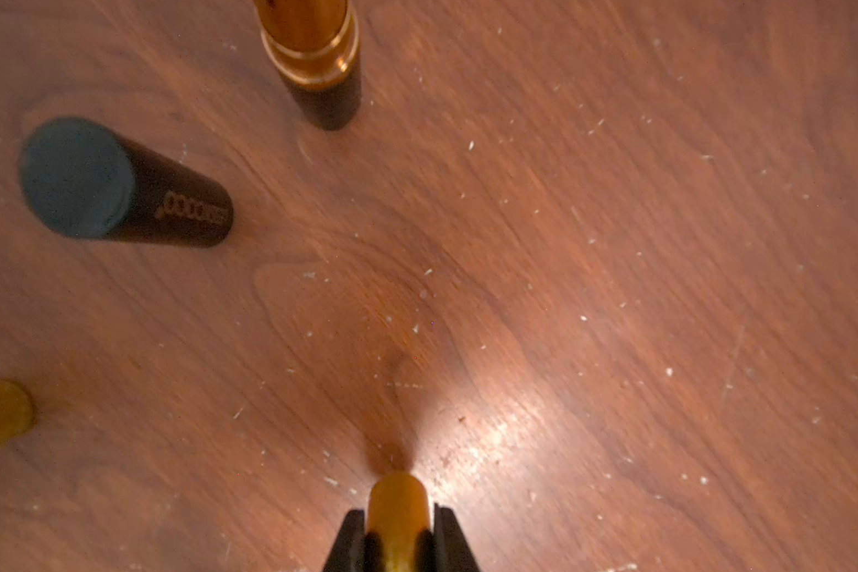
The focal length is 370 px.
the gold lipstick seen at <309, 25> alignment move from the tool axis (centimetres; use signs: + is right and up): -1.7, 10.1
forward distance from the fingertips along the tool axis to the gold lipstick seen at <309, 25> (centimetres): 2.0
